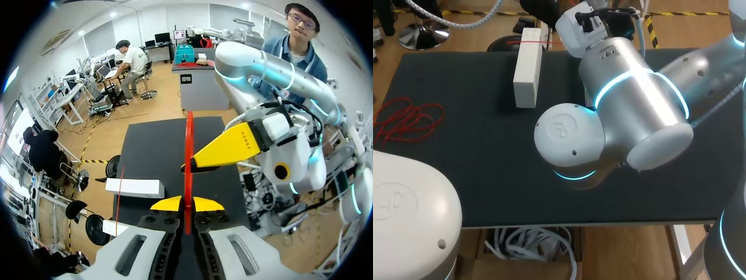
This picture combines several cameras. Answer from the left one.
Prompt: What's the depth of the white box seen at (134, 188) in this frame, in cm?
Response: Approx. 47.4 cm.

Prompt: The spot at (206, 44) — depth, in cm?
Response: Approx. 274.8 cm.

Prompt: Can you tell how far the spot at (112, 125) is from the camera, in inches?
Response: Approx. 77.6 in.

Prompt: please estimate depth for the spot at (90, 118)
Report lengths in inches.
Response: Approx. 85.8 in.

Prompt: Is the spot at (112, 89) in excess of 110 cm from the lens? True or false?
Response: True.

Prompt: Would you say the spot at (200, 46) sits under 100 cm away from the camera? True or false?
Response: False.

